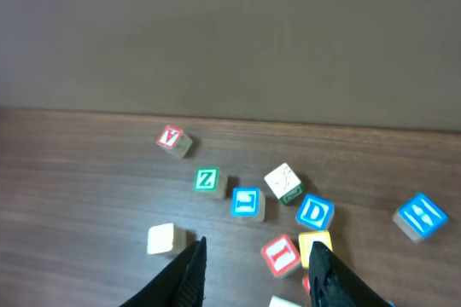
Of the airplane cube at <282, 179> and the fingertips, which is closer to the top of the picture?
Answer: the airplane cube at <282, 179>
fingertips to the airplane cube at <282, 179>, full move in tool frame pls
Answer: right by 25 mm, down by 78 mm, forward by 187 mm
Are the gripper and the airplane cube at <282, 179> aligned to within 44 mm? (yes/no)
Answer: no
